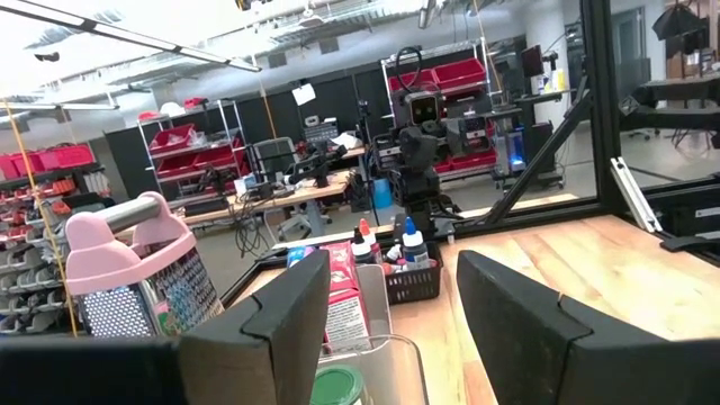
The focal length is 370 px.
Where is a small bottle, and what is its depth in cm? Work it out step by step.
Pixel: (416, 248)
Edge pixels: (409, 217), (419, 268)
Size in pixels = √((419 - 409)² + (268 - 217)²) = 52 px
Actual size ≈ 7.5 cm
Depth = focal length · actual size / size in pixels = 370 · 7.5 / 52 = 53.4 cm
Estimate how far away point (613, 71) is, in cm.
63.7
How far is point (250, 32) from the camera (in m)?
4.44
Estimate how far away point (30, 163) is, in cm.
236.9
